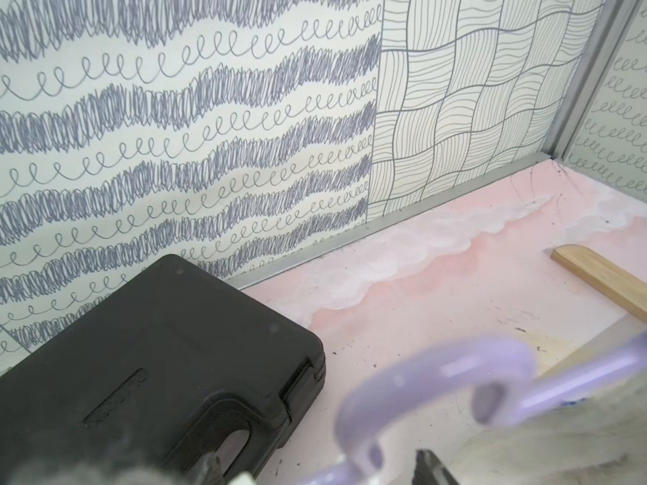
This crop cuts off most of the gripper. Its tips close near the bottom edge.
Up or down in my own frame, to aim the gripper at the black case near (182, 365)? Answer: down
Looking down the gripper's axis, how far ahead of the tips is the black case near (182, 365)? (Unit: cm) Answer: 12.3
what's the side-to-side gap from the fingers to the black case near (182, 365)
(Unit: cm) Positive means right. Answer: -9.6
